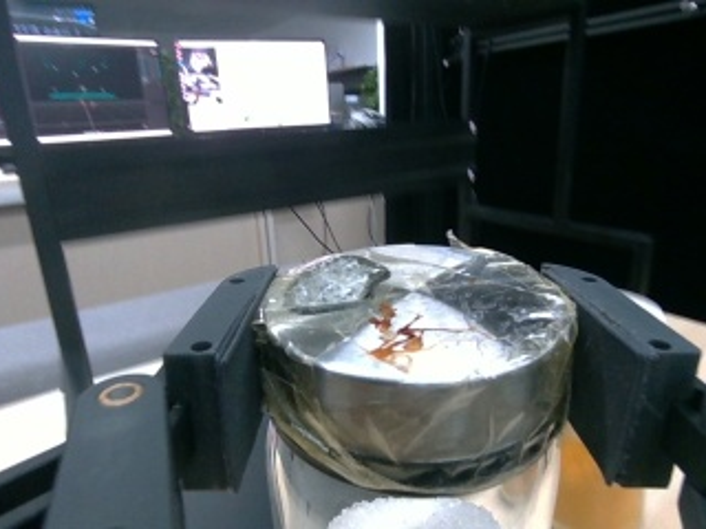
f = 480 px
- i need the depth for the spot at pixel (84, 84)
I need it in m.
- Around 1.567 metres.
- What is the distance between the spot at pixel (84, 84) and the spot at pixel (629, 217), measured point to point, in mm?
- 1641 millimetres or so.
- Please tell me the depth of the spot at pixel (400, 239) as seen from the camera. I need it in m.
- Looks like 1.611 metres.
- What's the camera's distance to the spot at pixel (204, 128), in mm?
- Approximately 1732 millimetres.
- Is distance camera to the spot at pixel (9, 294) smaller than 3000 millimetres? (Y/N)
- Y.
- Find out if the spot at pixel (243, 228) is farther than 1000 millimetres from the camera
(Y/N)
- Y.
